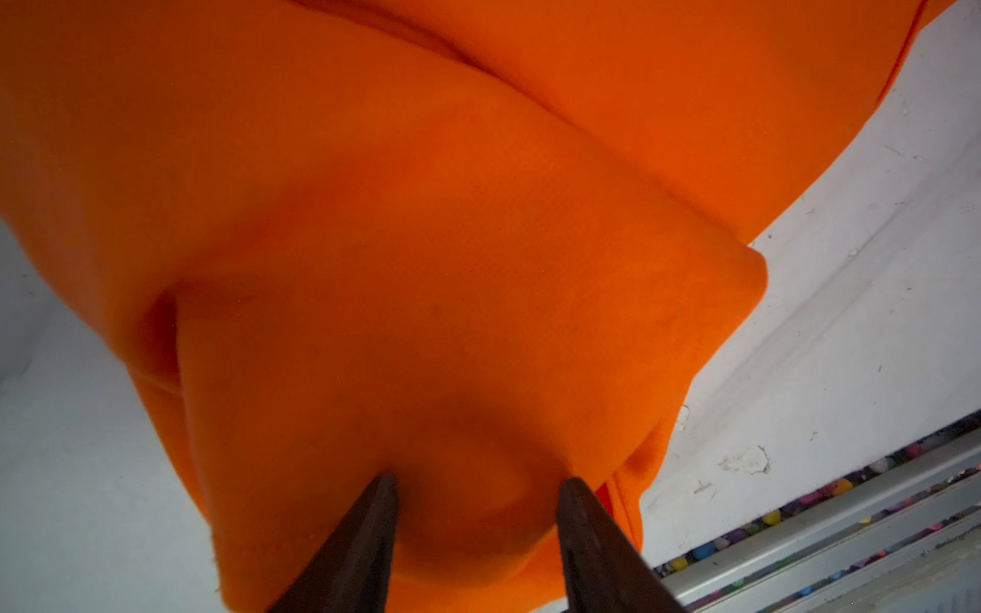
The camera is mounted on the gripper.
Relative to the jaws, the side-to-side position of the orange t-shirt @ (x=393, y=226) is 2.4cm to the left.
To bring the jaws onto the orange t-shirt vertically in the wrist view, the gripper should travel 6.3cm up.
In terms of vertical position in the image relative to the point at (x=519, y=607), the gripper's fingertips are further up.
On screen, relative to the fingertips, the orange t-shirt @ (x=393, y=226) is higher.
